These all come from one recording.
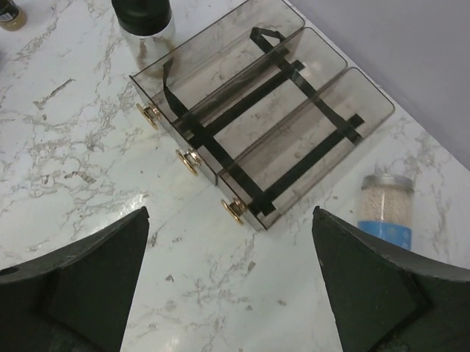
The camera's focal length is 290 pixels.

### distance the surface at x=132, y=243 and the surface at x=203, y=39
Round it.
34 centimetres

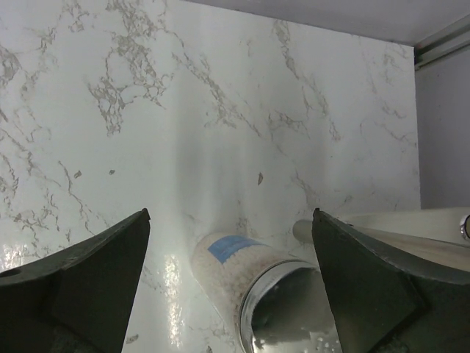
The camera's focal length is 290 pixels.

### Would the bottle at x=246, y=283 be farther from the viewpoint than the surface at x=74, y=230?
no

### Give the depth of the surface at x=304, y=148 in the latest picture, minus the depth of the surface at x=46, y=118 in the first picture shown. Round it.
-7 centimetres

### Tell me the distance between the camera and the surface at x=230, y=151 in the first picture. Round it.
39 centimetres

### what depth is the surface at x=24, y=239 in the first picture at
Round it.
35 centimetres

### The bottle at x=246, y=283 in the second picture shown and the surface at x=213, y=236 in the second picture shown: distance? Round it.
11 centimetres

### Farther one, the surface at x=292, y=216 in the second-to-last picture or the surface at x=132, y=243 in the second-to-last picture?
the surface at x=292, y=216 in the second-to-last picture

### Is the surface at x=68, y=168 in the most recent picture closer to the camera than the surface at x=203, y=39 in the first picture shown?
yes

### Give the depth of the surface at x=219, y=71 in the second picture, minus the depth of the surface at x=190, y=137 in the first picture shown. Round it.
-10 centimetres

